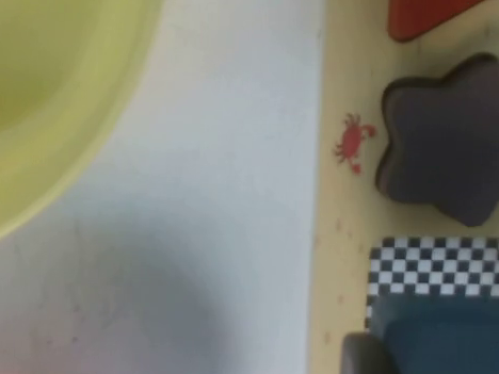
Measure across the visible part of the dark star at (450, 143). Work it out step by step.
Physical size ≈ 3.6 cm
Edges: (414, 76), (489, 215)
Apparent size = √((489 - 414)² + (215 - 76)²) = 158 px
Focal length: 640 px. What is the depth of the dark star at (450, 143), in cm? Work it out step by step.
Distance from the camera = focal length × physical size / apparent size = 640 × 3.6 / 158 = 14.6 cm
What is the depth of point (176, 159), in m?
0.155
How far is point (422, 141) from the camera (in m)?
0.141
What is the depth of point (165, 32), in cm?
14.6
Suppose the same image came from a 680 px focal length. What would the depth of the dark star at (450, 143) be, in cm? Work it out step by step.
Distance from the camera = focal length × physical size / apparent size = 680 × 3.6 / 158 = 15.5 cm
